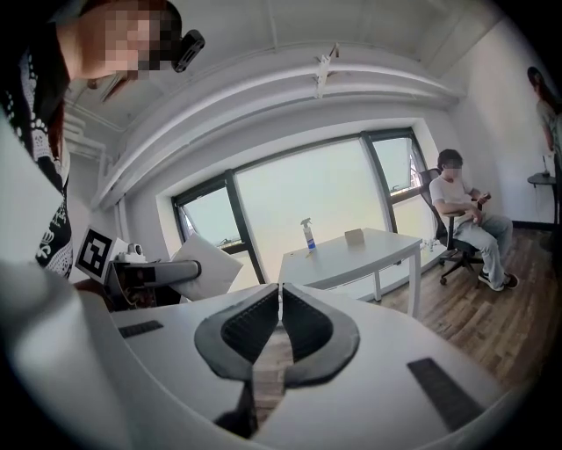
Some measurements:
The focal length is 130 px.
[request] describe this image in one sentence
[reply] A fisheye wrist-camera view of a white room, with dark gripper jaws in front, a white table holding a spray bottle, and a person seated in an office chair on the right.
[request] Between pixel (400, 277) and the spot seen at (354, 236), what's the distance? No need to be exact.
[reply] I get 99 cm.
[request] Estimate how far from the lens pixel (207, 144) is. No need to be exact.
[reply] Somewhere near 115 cm.
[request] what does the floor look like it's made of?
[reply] wood or wood-look planks
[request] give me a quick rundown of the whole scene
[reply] It's a bright room with white walls, exposed pipes near the ceiling and dark-framed windows behind a white table with a spray bottle on it. One person is close to the camera on the left, another sits in an office chair on the right, and a third is partly visible at the right edge. The gripper's dark jaws are in the foreground, and a black-and-white square marker is on the left.
